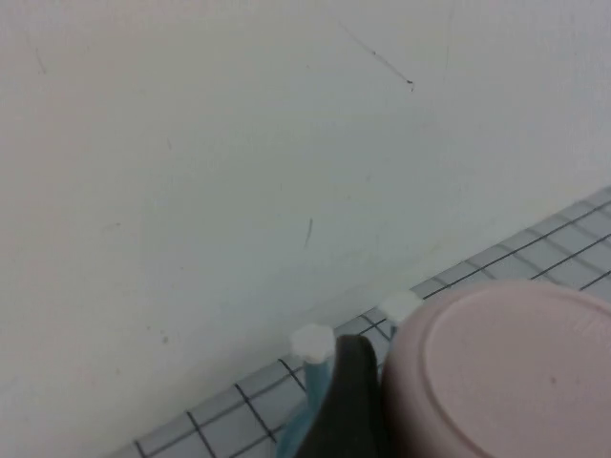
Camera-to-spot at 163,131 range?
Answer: 39.7 cm
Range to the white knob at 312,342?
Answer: 38.4 cm
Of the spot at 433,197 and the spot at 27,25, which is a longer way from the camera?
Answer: The spot at 433,197
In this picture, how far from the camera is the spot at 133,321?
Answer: 45.5 cm
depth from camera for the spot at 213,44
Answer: 38.6 cm
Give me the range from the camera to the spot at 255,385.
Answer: 57.9 cm
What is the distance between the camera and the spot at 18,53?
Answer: 32.3 cm
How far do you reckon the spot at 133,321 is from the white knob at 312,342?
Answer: 15.6 cm
